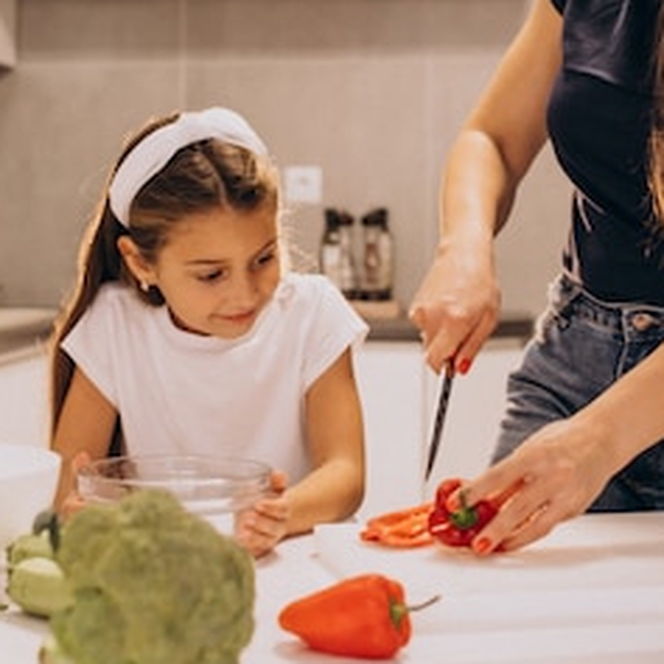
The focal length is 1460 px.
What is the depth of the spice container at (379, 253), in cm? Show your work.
Opposite edges: (377, 207), (376, 301)
True size ≈ 23.8 cm
Apparent size = √((377 − 376)² + (301 − 207)²) = 94 px
Depth = focal length × true size ÷ apparent size = 1460 × 23.8 ÷ 94 = 369.7 cm
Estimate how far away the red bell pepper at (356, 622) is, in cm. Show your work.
Opposite edges: (287, 604), (433, 603)
True size ≈ 8.9 cm
Apparent size = √((433 − 287)² + (604 − 603)²) = 146 px
Depth = focal length × true size ÷ apparent size = 1460 × 8.9 ÷ 146 = 89.0 cm
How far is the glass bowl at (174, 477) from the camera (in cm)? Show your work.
Opposite edges: (78, 475), (272, 490)
True size ≈ 13.3 cm
Apparent size = √((272 − 78)² + (490 − 475)²) = 195 px
Depth = focal length × true size ÷ apparent size = 1460 × 13.3 ÷ 195 = 99.6 cm
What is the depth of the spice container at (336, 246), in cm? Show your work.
Opposite edges: (338, 208), (338, 288)
True size ≈ 20.3 cm
Apparent size = 288 − 208 = 80 px
Depth = focal length × true size ÷ apparent size = 1460 × 20.3 ÷ 80 = 370.5 cm
